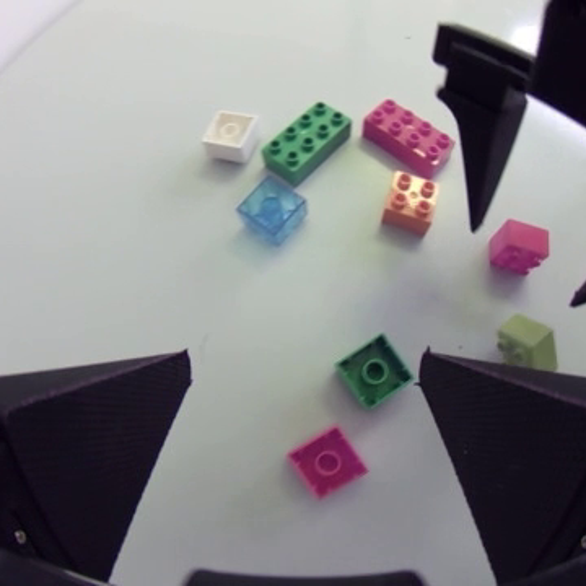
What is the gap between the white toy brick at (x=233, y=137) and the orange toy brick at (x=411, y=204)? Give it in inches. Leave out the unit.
4.0
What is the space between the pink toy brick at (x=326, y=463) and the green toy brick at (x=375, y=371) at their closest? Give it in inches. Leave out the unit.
0.7
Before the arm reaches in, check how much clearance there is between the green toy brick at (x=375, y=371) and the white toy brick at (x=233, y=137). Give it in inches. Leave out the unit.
5.9
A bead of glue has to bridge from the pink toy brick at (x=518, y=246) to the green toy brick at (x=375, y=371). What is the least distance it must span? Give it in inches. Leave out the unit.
3.6
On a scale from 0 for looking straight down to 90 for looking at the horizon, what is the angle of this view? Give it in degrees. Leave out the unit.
17
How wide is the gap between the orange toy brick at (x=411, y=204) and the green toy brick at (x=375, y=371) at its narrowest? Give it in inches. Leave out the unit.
2.9
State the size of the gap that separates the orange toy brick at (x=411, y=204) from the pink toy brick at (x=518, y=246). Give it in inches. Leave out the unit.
1.7
